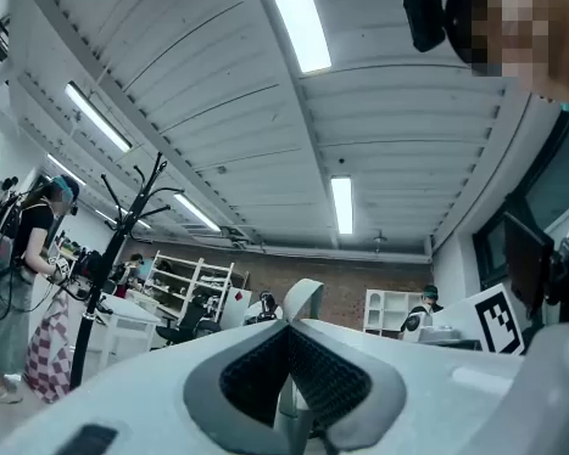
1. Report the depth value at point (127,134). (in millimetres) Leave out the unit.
2140
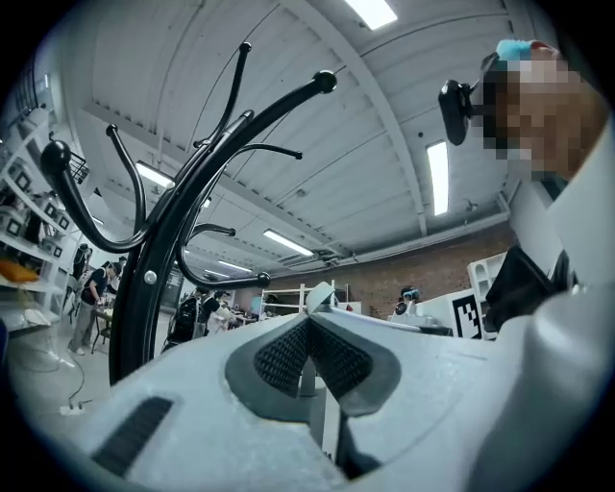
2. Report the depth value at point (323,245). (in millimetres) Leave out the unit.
3175
